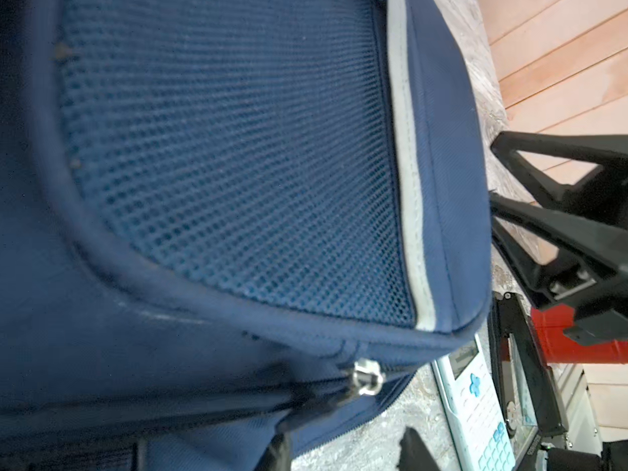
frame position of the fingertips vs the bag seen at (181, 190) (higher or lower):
Lower
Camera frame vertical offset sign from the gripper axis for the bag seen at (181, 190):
Up
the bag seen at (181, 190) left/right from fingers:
2.7 cm to the left
